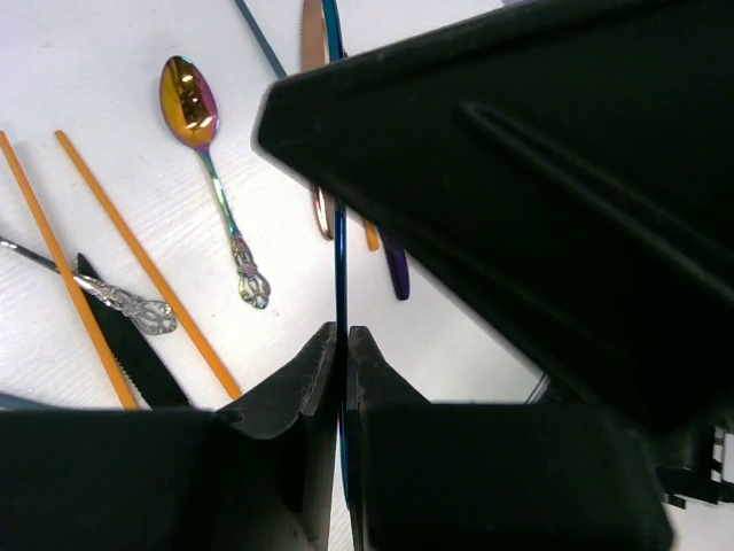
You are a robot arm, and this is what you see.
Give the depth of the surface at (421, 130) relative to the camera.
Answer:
about 6.5 cm
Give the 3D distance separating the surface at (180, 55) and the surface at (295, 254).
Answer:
about 14.9 cm
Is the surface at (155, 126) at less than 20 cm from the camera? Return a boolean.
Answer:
false
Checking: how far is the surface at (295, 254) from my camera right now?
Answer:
about 31.9 cm
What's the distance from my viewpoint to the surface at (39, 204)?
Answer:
about 23.3 cm
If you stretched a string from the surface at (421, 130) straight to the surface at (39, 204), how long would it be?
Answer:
about 24.6 cm
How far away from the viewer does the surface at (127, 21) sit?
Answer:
about 27.5 cm
